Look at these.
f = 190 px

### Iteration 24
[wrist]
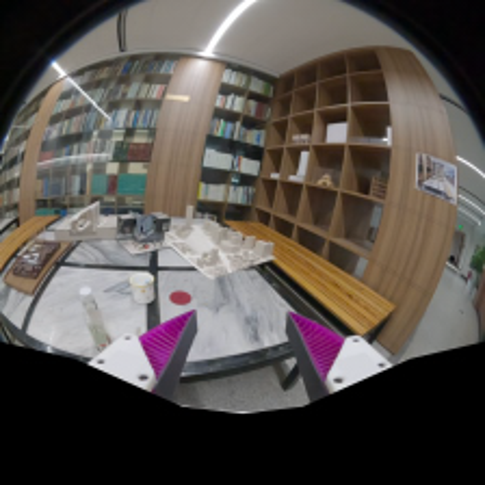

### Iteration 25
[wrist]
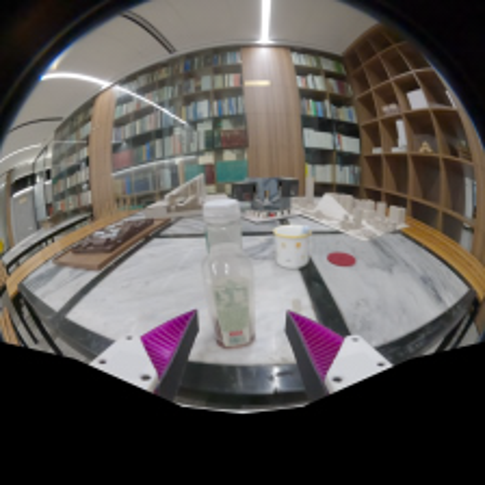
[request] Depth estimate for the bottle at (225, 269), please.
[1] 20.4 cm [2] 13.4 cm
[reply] 1
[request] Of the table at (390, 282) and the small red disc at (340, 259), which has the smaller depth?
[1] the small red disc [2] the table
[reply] 2
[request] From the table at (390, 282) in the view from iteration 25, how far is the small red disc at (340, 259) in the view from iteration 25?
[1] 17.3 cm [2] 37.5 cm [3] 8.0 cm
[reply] 1
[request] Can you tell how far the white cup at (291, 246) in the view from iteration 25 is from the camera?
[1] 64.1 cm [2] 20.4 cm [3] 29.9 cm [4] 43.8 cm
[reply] 4
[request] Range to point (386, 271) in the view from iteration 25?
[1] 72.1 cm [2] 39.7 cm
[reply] 2
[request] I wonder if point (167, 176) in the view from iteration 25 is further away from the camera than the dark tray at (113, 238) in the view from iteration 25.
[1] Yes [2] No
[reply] 1
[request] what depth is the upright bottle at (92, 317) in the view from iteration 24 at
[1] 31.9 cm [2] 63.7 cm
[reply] 1
